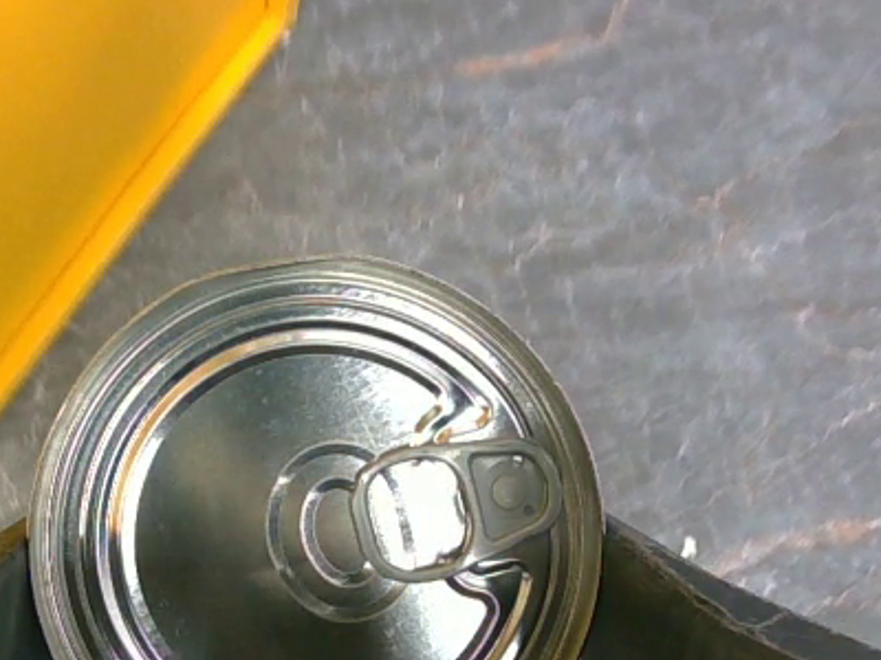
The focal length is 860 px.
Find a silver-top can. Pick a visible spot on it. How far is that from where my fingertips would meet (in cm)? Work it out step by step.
Where the fingertips would meet: at (321, 537), depth ≈ 14.9 cm
Silver-top can: at (316, 524), depth ≈ 13.2 cm
Ahead = object depth − fingertip depth = 13.2 − 14.9 = -1.7 cm
Right of the fingertips ≈ -0.1 cm
Down from the fingertips ≈ -0.4 cm
Straight-line distance = √(ahead² + right² + down²) = √((-1.7)² + (-0.1)² + (-0.4)²) = 1.7 cm
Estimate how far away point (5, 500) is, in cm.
33.8
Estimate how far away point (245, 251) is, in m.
0.366
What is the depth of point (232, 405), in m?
0.133
